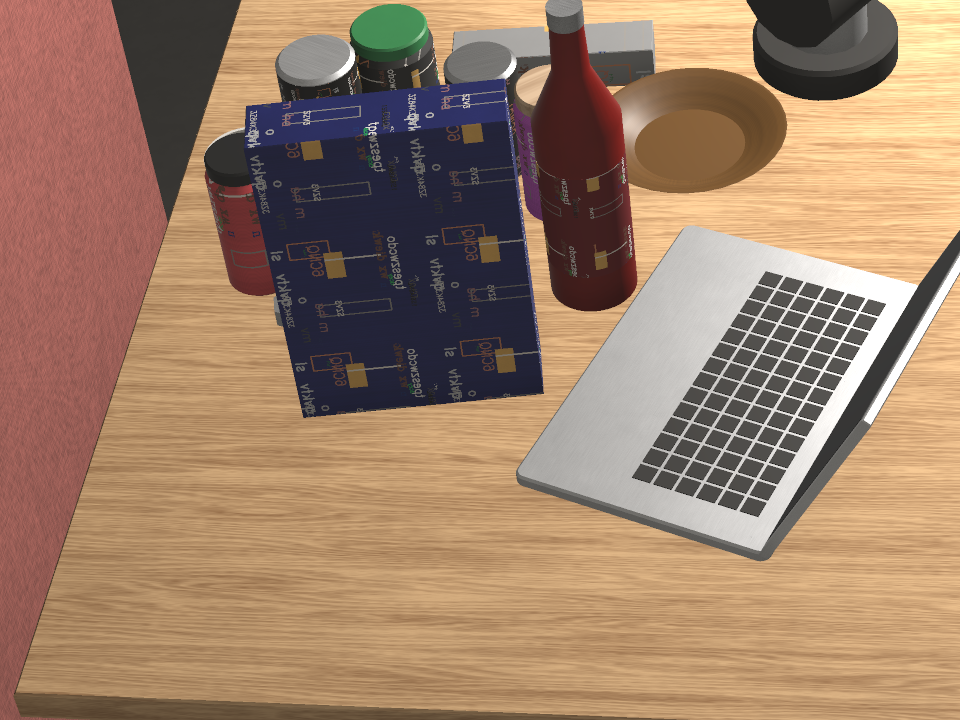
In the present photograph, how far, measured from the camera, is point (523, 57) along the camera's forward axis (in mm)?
2532

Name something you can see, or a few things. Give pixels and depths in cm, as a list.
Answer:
- box (397, 246): 214.5 cm
- laptop (734, 389): 222.7 cm

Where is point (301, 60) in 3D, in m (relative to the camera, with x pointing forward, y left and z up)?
(2.452, 0.163, 0.273)

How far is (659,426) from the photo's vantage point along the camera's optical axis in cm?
220.7

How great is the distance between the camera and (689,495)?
2.148 meters

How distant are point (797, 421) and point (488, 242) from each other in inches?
11.56

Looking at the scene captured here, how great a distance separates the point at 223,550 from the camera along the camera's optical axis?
7.148ft

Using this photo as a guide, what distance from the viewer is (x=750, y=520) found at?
212.3 centimetres

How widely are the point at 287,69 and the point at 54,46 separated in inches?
17.48

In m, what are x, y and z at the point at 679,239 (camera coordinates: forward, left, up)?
(2.368, -0.175, 0.106)

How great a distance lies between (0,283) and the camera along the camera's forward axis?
2649 mm

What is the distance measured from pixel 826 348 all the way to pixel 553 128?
29.5 cm

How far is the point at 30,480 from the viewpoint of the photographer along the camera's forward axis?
274.5 cm

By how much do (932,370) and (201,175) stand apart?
2.369 ft

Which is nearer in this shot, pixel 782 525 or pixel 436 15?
pixel 782 525

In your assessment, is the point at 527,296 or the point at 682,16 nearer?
the point at 527,296

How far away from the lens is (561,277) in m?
2.318

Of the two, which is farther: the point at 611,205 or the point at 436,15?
the point at 436,15
